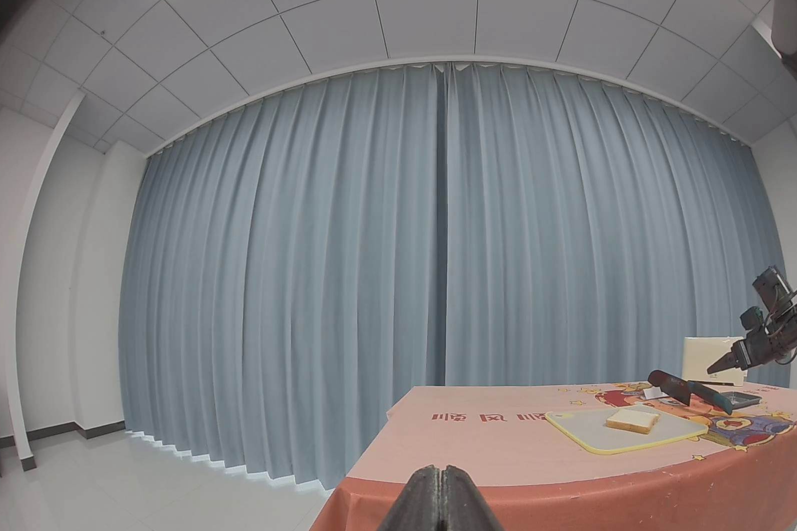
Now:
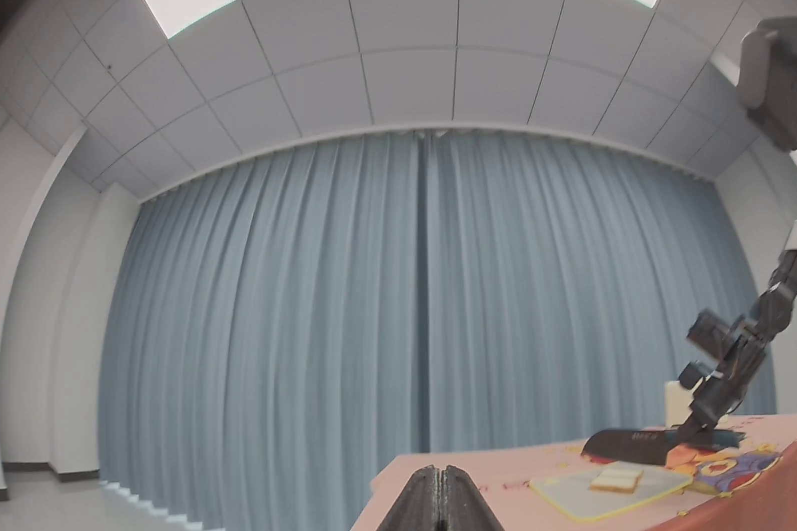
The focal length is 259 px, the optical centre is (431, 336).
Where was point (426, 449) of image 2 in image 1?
[442, 383]
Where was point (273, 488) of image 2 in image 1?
[292, 425]
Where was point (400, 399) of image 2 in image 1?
[417, 336]
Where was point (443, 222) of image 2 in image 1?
[464, 157]
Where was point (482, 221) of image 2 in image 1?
[506, 157]
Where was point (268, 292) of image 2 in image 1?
[283, 233]
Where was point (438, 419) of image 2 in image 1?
[454, 357]
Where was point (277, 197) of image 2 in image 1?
[288, 136]
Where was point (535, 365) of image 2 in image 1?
[554, 309]
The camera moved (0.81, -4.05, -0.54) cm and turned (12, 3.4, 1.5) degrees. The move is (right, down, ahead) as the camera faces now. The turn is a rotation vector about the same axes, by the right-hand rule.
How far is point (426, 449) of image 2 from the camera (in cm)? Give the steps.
Match in image 1: (442, 383)
Lens distortion: small
Without the rotation = (442, 383) rotated by (-12, -3.4, -1.5) degrees = (429, 442)
Disparity in y = 442 - 449 = -7 px, too small to triangulate
Depth by eye ≈ 119.7 cm
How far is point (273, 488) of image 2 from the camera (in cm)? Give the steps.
Match in image 1: (292, 425)
Lens distortion: too large to triangulate
Depth by eye ≈ 113.9 cm
